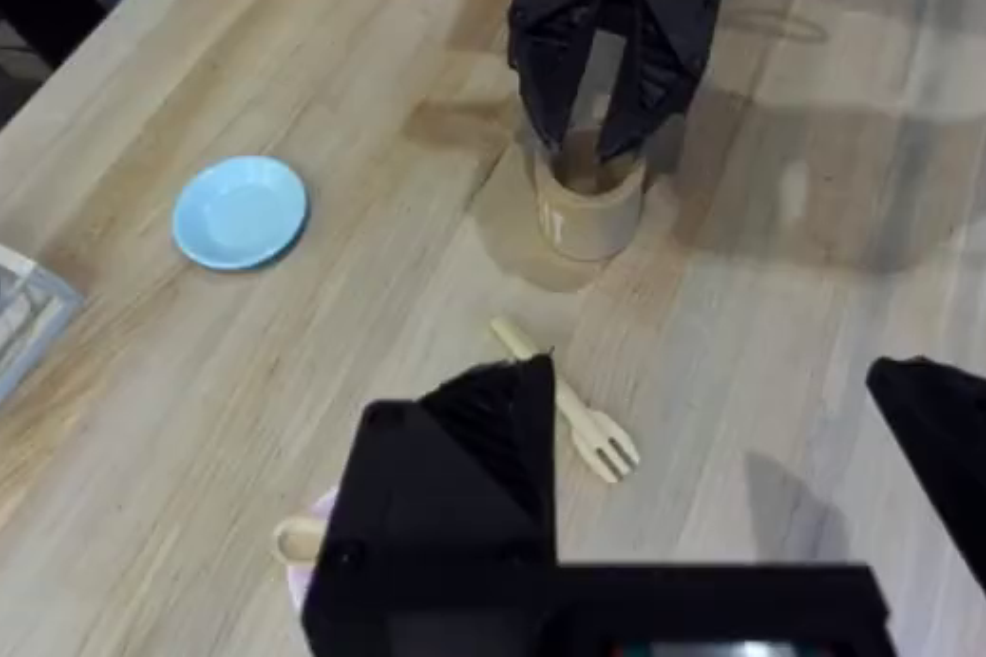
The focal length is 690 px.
required jaw opening for the light-blue plate located at (244,204) (cm): 8.0
farther from camera (the fork located at (603,441) vs the light-blue plate located at (244,204)): light-blue plate
